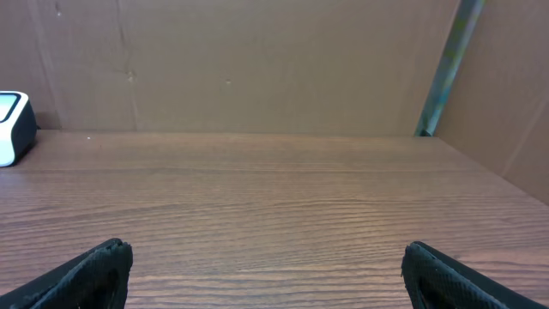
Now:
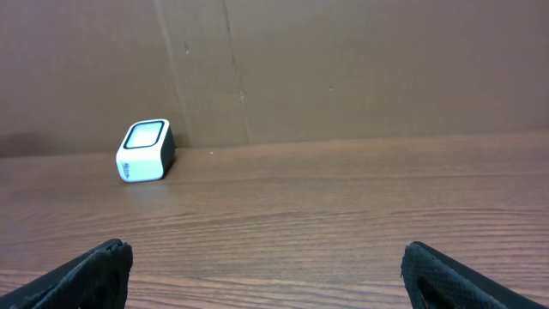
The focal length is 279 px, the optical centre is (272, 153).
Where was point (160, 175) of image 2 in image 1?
[11, 161]
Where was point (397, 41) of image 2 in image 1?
[291, 45]
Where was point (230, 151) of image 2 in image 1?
[112, 137]
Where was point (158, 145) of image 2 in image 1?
[8, 123]
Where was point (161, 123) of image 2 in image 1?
[16, 96]
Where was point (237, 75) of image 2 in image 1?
[125, 52]
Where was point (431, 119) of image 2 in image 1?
[316, 121]
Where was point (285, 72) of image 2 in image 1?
[181, 58]
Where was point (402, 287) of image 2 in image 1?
[275, 272]
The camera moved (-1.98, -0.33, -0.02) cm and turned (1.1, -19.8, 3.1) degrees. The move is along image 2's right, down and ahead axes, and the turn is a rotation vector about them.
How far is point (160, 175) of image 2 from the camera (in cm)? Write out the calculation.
In image 1: (11, 161)
Lens distortion: small
Corrected for the turn = (11, 161) rotated by (-1.1, 19.8, -3.1) degrees = (152, 173)
Shift in x = 152 - 160 = -8 px, too small to triangulate
Depth: about 54.4 cm
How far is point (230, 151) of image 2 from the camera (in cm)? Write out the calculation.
In image 1: (112, 137)
Lens distortion: small
Corrected for the turn = (112, 137) rotated by (-1.1, 19.8, -3.1) degrees = (222, 149)
Shift in x = 222 - 230 = -8 px, too small to triangulate
Depth: about 62.8 cm
